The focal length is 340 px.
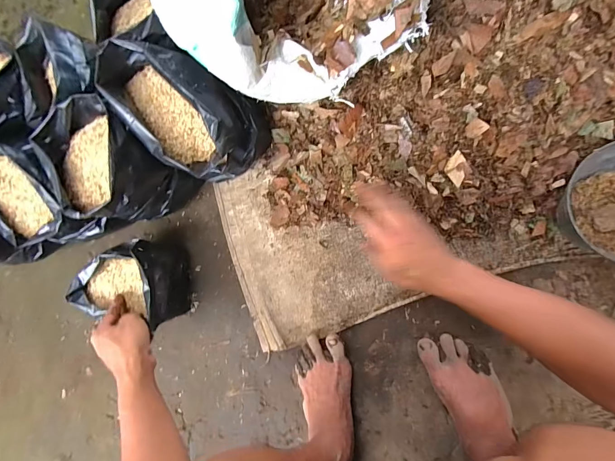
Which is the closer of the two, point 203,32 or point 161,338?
point 203,32

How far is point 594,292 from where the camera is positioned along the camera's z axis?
0.499 meters

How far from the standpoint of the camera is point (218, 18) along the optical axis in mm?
390

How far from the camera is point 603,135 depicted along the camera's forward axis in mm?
457

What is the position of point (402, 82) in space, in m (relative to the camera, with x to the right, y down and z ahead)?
(0.142, -0.221, 0.509)

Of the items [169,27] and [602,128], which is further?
[602,128]

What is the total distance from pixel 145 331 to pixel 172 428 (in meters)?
0.134

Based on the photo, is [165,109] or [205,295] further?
[205,295]

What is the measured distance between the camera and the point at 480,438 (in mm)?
466

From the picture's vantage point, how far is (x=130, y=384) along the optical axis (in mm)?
432

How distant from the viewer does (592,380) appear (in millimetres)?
321

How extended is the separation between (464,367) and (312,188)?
365 mm

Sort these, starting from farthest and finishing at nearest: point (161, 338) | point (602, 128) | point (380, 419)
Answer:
1. point (161, 338)
2. point (380, 419)
3. point (602, 128)

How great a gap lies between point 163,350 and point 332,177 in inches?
17.25

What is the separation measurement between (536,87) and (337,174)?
0.987 feet

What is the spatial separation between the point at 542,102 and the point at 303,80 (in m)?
0.341

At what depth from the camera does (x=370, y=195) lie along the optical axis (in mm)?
492

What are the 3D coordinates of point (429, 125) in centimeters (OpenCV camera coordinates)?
(18.6, -16.1, 52.1)

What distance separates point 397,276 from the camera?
1.449ft

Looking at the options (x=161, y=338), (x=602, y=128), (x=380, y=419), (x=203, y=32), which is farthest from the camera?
(x=161, y=338)

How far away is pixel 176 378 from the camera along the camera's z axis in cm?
62.2

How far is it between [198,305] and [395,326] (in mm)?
353

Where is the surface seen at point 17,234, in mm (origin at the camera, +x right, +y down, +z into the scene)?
(-445, 6, 523)
